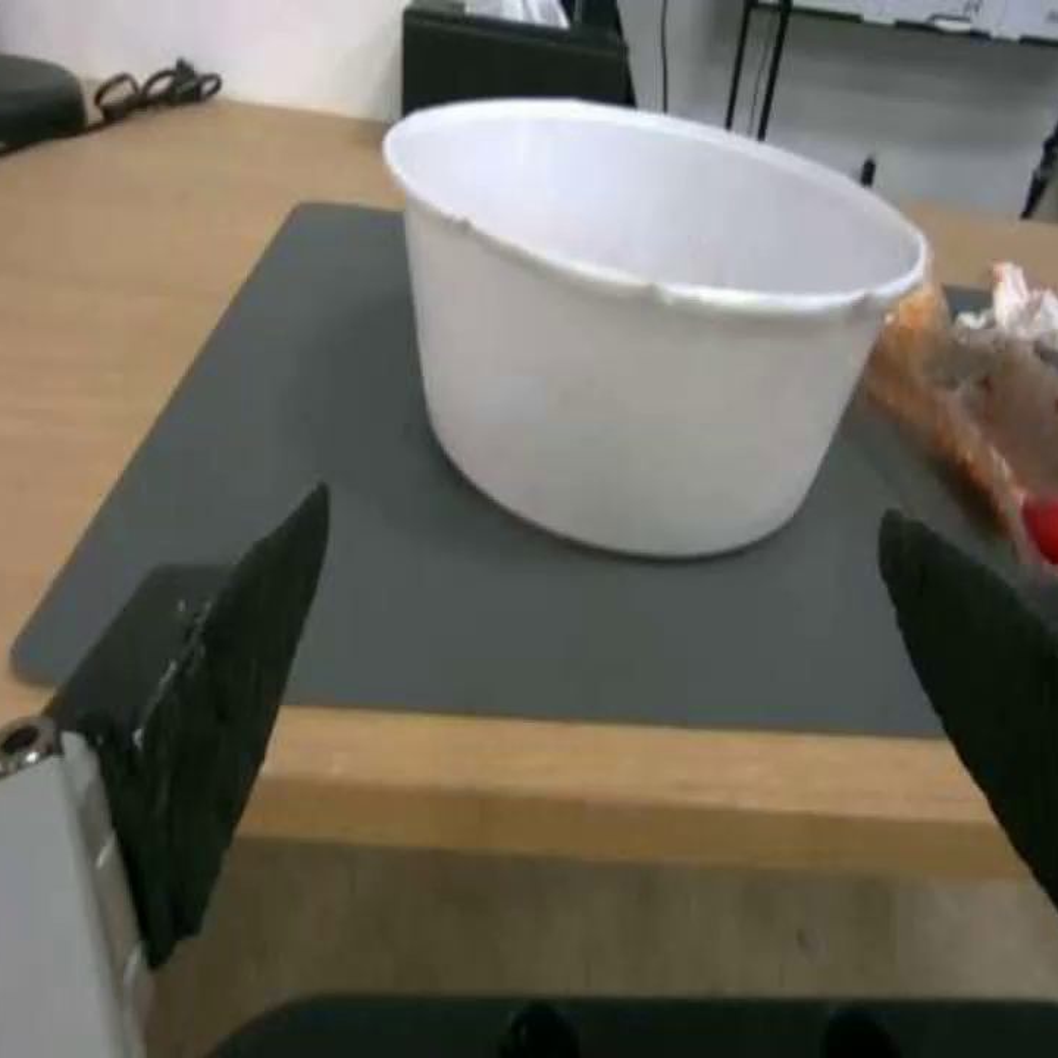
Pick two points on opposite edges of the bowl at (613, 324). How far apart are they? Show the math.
Physical size ≈ 17.6 cm
Edges: (407, 255), (849, 403)
Size in pixels = √((849 - 407)² + (403 - 255)²) = 466 px
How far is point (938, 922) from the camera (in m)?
1.128
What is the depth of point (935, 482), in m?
0.355
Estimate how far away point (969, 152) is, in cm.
291.8
